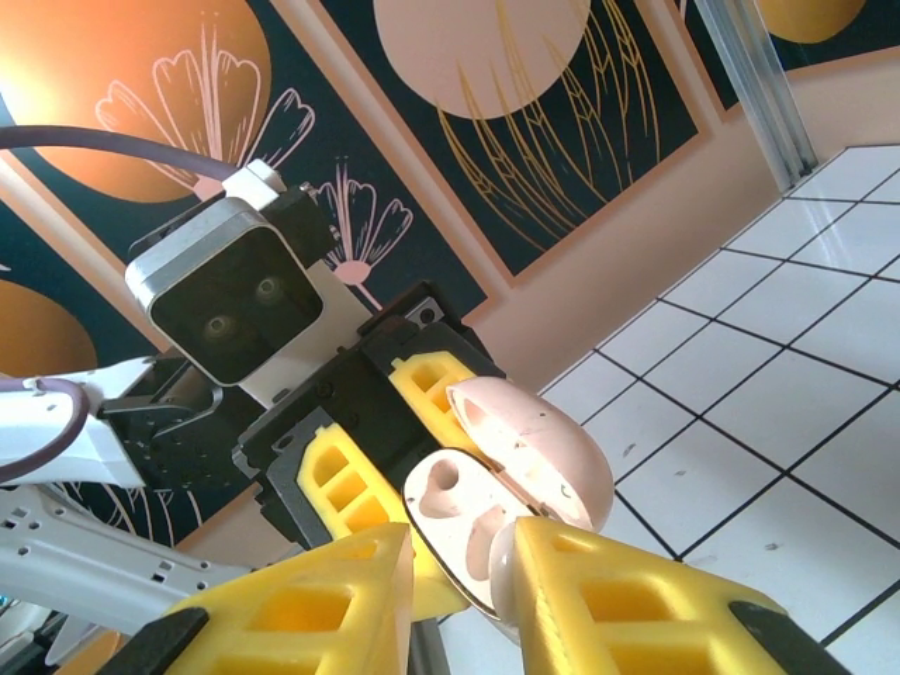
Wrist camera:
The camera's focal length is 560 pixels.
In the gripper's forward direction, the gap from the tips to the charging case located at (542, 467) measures 1.1 inches.
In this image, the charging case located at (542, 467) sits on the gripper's right.
